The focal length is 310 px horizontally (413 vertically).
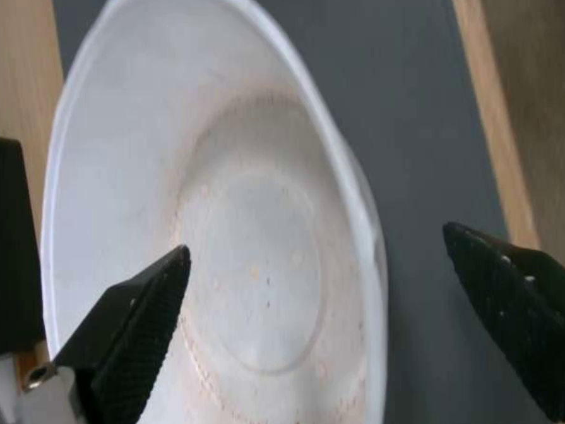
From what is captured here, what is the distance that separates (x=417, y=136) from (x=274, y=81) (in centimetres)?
9.8

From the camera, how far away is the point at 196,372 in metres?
0.28

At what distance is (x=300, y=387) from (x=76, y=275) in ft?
0.60

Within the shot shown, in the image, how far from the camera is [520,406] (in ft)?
0.53

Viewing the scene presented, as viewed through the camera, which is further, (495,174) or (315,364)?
(315,364)

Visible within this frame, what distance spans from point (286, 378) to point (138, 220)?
0.518ft

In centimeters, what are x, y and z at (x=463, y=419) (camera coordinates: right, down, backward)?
(10.6, 9.1, -17.5)

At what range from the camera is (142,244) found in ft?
0.88

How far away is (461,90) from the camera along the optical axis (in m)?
0.16

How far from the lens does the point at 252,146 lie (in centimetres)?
23.7

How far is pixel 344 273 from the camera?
205 millimetres

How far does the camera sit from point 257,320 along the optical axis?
0.25 meters

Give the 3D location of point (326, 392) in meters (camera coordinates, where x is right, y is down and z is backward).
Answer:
(0.032, 0.097, -0.218)

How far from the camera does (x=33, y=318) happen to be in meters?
0.45

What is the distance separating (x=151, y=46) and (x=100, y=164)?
8.2 centimetres

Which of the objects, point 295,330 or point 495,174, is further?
point 295,330

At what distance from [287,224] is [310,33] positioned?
0.329ft

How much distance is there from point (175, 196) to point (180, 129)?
4.7 centimetres

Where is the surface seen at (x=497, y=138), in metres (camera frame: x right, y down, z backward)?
(0.113, -0.029, -0.158)

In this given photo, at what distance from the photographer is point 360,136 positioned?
194mm
